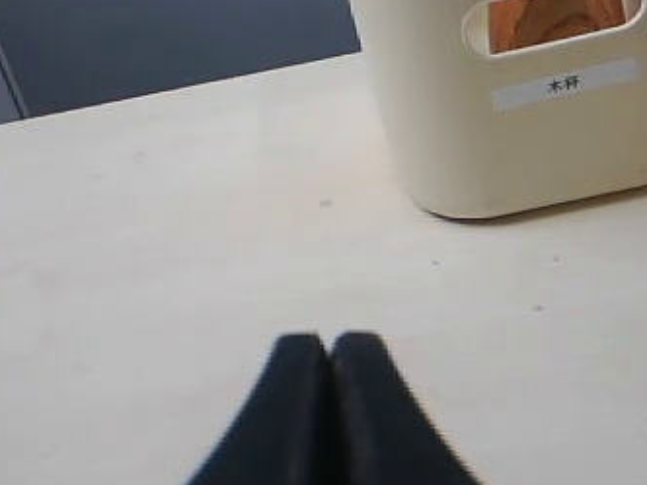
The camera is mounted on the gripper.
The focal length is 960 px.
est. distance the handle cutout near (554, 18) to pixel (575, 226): 13.7 centimetres.
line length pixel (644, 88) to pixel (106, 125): 39.4 centimetres.
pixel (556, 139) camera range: 47.8 centimetres.
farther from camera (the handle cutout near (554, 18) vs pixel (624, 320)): The handle cutout near (554, 18).
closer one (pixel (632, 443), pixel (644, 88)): Pixel (632, 443).
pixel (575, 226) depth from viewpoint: 49.1 centimetres.
